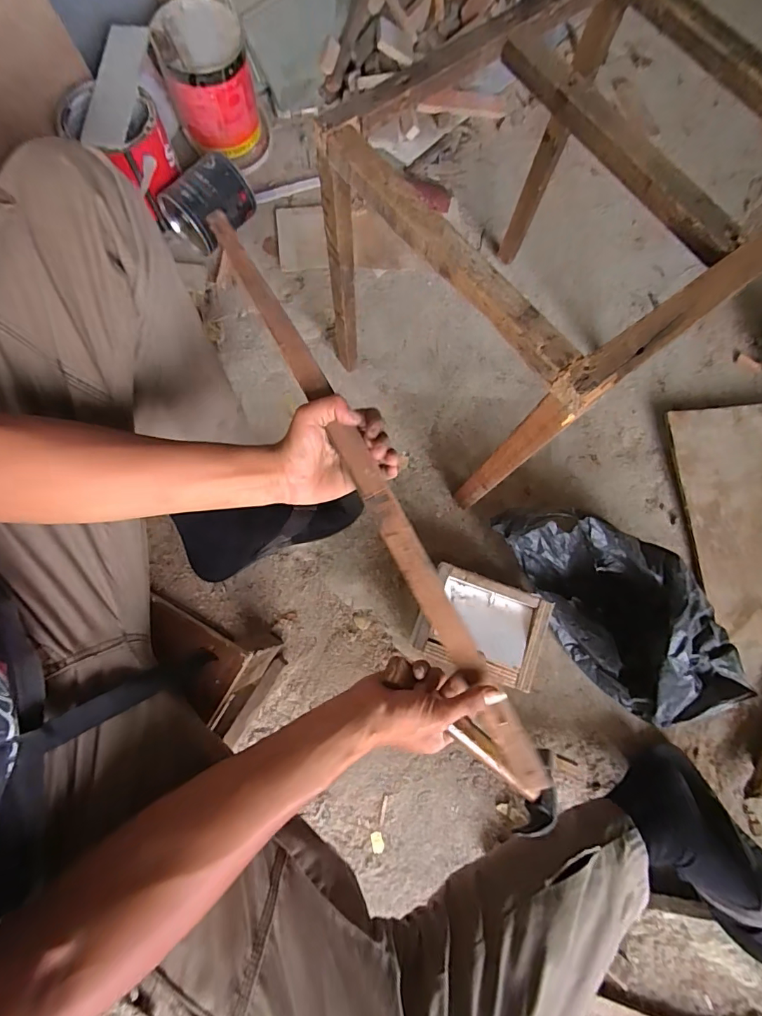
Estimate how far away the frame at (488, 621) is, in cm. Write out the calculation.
Edges: (416, 618), (538, 660)
Physical span: about 17.3 cm
Span in the image = sqrt((538 - 416)^2 + (660 - 618)^2) = 129 px
Focal length: about 460 px
Depth = focal length * physical span / span in the image = 460 * 17.3 / 129 = 61.7 cm
